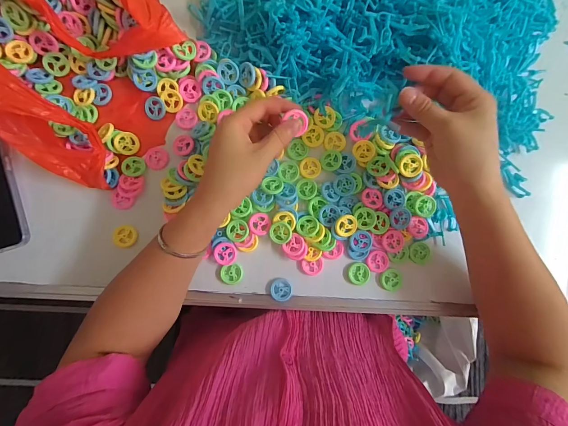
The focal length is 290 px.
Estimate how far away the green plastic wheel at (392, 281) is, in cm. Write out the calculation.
Edge pixels: (379, 280), (402, 280)
Physical size: about 3.1 cm
Size in the image = 402 - 379 = 23 px
Distance from the camera = focal length * physical size / size in the image = 290 * 3.1 / 23 = 39.1 cm
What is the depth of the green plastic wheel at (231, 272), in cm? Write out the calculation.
Edge pixels: (219, 274), (243, 274)
Physical size: about 3.2 cm
Size in the image = 243 - 219 = 24 px
Distance from the camera = focal length * physical size / size in the image = 290 * 3.2 / 24 = 38.7 cm
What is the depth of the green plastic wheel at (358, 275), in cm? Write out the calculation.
Edge pixels: (346, 273), (370, 273)
Physical size: about 3.2 cm
Size in the image = 370 - 346 = 24 px
Distance from the camera = focal length * physical size / size in the image = 290 * 3.2 / 24 = 38.7 cm
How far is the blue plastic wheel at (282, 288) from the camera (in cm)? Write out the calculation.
Edge pixels: (280, 277), (280, 302)
Physical size: about 3.2 cm
Size in the image = 302 - 277 = 25 px
Distance from the camera = focal length * physical size / size in the image = 290 * 3.2 / 25 = 37.1 cm
